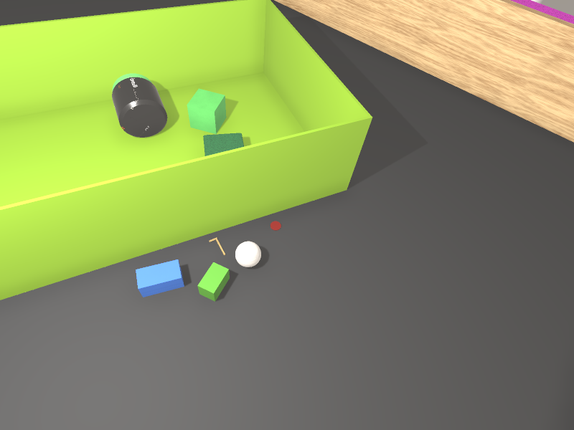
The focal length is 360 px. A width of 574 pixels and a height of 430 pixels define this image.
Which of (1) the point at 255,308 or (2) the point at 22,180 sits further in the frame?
(2) the point at 22,180

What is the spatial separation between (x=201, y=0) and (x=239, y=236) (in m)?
0.835

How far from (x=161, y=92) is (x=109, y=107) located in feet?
0.370

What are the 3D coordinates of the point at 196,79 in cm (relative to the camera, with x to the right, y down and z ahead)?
(-20.5, -30.5, 80.5)

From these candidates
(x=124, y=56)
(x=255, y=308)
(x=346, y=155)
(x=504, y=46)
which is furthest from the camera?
(x=504, y=46)

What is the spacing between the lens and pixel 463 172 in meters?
0.729

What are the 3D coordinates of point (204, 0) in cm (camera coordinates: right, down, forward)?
(-24.3, -63.6, 105.7)

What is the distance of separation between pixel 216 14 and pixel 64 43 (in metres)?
0.283

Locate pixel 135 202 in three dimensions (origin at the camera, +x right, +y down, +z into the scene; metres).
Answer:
(-0.195, -0.016, 0.459)

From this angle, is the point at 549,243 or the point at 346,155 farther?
the point at 549,243

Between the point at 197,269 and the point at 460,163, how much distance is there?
0.570 m

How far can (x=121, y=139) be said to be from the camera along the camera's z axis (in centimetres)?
69.0

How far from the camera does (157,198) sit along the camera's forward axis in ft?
1.545

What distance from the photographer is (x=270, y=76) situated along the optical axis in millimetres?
833

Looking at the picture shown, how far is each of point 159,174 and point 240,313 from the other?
0.225 metres

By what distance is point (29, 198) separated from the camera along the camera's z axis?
1.941 feet

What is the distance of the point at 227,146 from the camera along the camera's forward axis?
65.9 centimetres

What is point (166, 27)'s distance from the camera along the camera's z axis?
0.691m

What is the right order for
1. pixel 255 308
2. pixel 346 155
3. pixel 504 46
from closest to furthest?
pixel 255 308 → pixel 346 155 → pixel 504 46

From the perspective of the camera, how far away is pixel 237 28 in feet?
2.471

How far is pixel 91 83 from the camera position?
2.338 ft

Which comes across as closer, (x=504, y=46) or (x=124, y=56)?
(x=124, y=56)

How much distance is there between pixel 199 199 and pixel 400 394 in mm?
379
